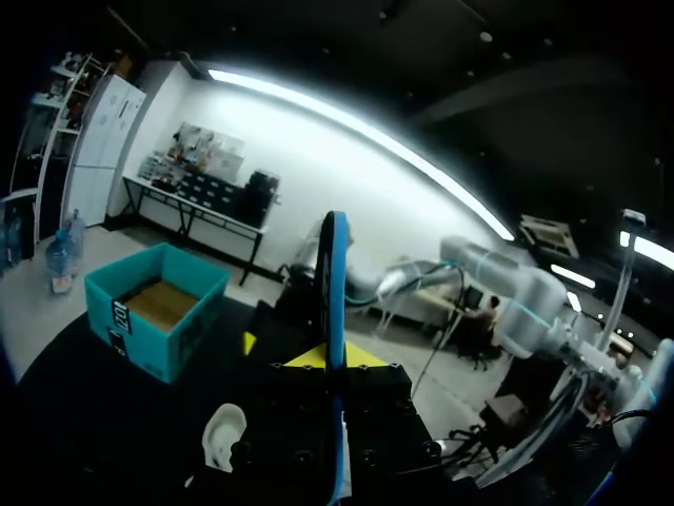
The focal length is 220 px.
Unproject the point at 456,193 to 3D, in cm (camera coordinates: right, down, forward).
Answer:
(190.3, -104.7, 310.8)

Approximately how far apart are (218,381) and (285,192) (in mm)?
2770

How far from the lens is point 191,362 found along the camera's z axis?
1.409ft

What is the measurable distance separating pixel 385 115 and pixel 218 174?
2.384 metres

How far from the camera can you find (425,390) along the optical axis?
204.8cm

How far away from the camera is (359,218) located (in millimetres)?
3190

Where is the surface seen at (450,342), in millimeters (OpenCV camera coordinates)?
(2141, 1591, 3657)

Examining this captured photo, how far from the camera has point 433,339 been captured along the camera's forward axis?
143.22 inches

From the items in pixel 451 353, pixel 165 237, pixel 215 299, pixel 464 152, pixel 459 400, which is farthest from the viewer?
pixel 451 353

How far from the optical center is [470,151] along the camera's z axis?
287.1 centimetres

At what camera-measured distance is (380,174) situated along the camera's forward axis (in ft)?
10.192

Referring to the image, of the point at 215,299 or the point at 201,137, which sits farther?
the point at 201,137

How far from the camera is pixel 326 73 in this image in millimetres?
2281

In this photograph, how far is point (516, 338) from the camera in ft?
1.026

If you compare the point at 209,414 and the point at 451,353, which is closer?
the point at 209,414

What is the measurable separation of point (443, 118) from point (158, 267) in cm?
300.5

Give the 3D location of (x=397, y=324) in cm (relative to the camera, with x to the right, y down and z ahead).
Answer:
(107.4, 118.0, 380.1)

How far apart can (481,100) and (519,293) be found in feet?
7.150

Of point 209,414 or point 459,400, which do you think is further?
point 459,400

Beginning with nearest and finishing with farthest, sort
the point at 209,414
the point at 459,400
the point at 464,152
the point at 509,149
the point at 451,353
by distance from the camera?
the point at 209,414 < the point at 459,400 < the point at 509,149 < the point at 464,152 < the point at 451,353

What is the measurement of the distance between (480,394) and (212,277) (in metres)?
3.454

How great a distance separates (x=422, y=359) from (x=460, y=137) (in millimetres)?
3379

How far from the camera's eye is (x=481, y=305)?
388.1 cm
